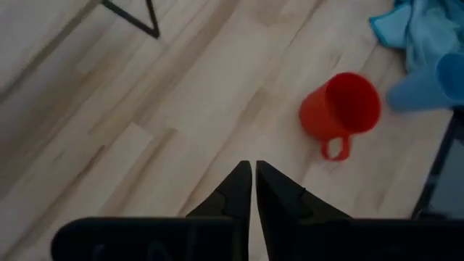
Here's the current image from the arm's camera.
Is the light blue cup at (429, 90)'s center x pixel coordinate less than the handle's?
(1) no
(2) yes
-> (1) no
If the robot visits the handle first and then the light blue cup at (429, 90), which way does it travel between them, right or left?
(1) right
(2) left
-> (1) right
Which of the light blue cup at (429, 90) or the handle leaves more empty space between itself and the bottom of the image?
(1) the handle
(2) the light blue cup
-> (2) the light blue cup
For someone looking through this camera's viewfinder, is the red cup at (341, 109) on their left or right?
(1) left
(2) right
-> (2) right
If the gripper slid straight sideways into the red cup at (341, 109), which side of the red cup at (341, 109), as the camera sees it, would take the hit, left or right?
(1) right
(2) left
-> (2) left
